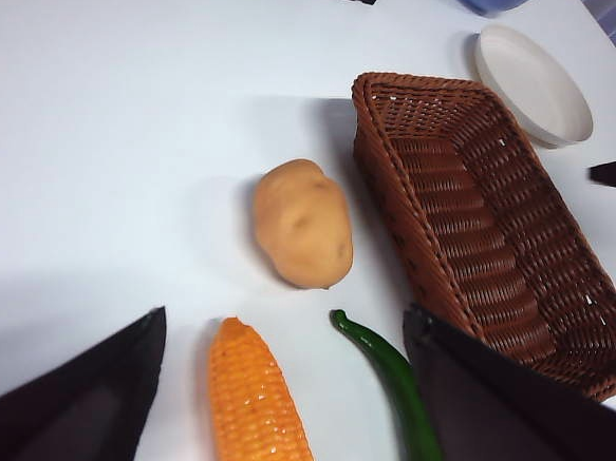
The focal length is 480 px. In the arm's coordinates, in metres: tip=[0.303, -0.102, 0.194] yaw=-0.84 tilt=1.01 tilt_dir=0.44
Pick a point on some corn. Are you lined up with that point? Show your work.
Corn: pixel (257, 404)
Spot straight below the gripper: (153, 435)
Error right in the picture ≈ 0.043 m
Error up in the picture ≈ 0.011 m
Picture right, in the arm's axes = (cos(yaw), sin(yaw)) = (cos(-0.84), sin(-0.84)) = (0.667, -0.745)
Picture up, in the arm's axes = (-sin(yaw), cos(yaw)) = (0.745, 0.667)
Move = error right × picture right + error up × picture up = 0.043 × (0.667, -0.745) + 0.011 × (0.745, 0.667) = (0.037, -0.025) m
New position = tip + move = (0.303, -0.102) + (0.037, -0.025) = (0.340, -0.127) m
Distance to move = √(0.037² + (-0.025)²) = 0.045 m
Lined up (within 0.02 m)? 0.045 ≥ 0.02, so no
